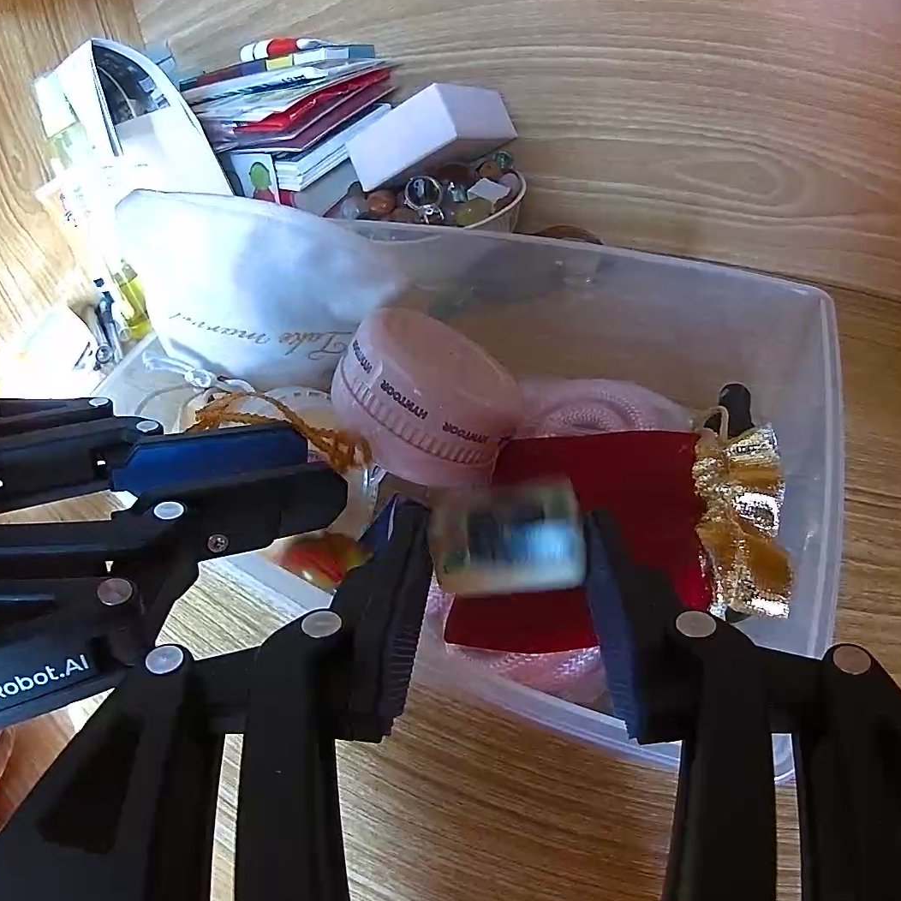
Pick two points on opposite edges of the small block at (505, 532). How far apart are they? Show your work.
Actual span: about 2.3 cm
Edges: (500, 488), (512, 593)
Span in pixels = sqrt((512 - 500)^2 + (593 - 488)^2) = 106 px
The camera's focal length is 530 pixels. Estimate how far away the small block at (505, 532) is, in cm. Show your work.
Distance = focal length * actual span / span in pixels = 530 * 2.3 / 106 = 11.5 cm
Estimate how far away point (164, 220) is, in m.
0.141
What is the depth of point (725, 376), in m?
0.209
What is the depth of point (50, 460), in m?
0.097
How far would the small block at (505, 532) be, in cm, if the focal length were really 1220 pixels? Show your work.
Distance = focal length * actual span / span in pixels = 1220 * 2.3 / 106 = 26.5 cm
